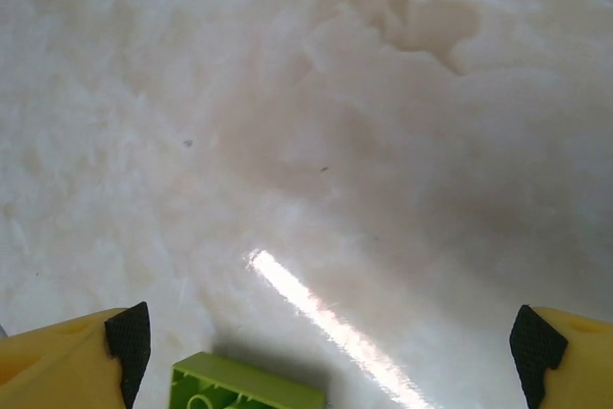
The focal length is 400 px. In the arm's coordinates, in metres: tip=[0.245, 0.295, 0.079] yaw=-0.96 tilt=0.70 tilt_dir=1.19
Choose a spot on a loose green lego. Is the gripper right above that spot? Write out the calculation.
Loose green lego: pixel (245, 392)
Spot straight below the gripper: (402, 286)
Offset right in the image ≈ -0.058 m
Offset up in the image ≈ -0.040 m
Image right, in the arm's axes = (cos(yaw), sin(yaw)) = (cos(-0.96), sin(-0.96)) = (0.574, -0.819)
Image up, in the arm's axes = (-sin(yaw), cos(yaw)) = (0.819, 0.574)
Move = offset right × image right + offset up × image up = -0.058 × (0.574, -0.819) + (-0.040) × (0.819, 0.574) = (-0.066, 0.025) m
Target = tip + move = (0.245, 0.295) + (-0.066, 0.025) = (0.179, 0.320) m
Distance to move = √((-0.066)² + 0.025²) = 0.071 m
Lined up (within 0.02 m)? 0.071 ≥ 0.02, so no
